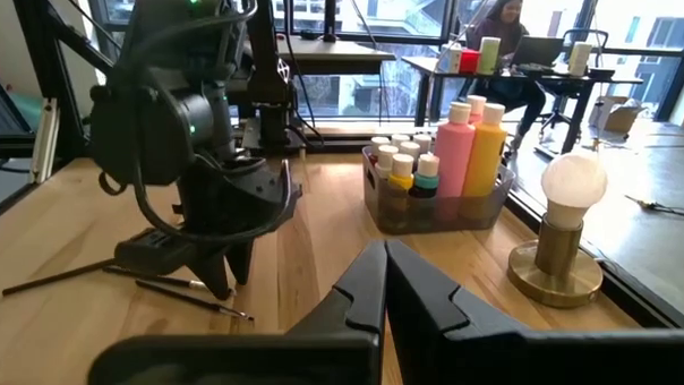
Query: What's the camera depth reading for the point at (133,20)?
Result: 0.275 metres
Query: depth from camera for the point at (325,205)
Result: 0.563 metres
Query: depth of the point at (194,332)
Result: 0.340 metres
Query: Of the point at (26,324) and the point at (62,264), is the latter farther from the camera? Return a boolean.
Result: true
